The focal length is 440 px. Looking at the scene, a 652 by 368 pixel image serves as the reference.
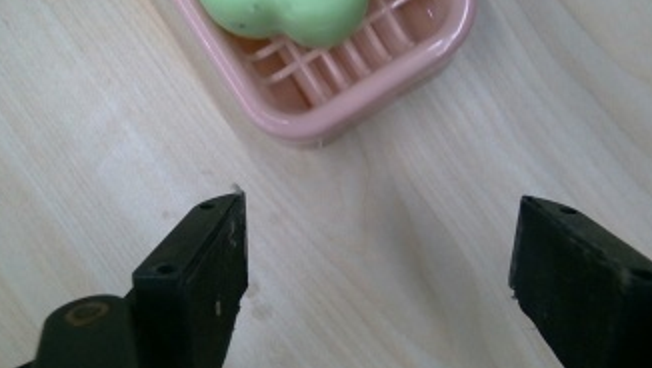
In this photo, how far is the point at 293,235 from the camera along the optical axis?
175 mm

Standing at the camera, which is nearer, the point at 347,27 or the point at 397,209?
the point at 347,27

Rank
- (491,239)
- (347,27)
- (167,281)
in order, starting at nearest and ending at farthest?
(167,281), (347,27), (491,239)

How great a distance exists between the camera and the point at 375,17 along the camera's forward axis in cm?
15.4

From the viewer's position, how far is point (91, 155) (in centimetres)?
17.8

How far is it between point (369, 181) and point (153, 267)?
11.5cm

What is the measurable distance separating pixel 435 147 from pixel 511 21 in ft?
0.186

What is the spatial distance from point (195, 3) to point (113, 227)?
9.6 cm

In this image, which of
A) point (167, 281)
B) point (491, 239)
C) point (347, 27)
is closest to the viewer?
point (167, 281)

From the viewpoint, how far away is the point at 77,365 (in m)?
0.055

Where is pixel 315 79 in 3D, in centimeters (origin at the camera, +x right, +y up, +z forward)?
(-0.4, 3.7, 15.5)

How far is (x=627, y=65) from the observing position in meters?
0.166

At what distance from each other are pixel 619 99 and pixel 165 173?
0.182 metres

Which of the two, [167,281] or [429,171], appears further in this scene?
[429,171]

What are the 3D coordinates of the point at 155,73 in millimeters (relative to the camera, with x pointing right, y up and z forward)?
(-68, 44, 175)

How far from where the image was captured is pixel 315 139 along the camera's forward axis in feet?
0.469

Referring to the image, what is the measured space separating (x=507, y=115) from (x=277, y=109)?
3.59 inches

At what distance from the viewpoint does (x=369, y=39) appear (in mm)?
156

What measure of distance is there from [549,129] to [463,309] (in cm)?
7.9

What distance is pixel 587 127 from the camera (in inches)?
6.61

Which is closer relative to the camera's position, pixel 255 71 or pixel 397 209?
pixel 255 71

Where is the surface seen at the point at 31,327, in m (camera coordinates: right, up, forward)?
(-0.123, -0.060, 0.182)

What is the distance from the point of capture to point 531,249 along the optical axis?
0.092 meters
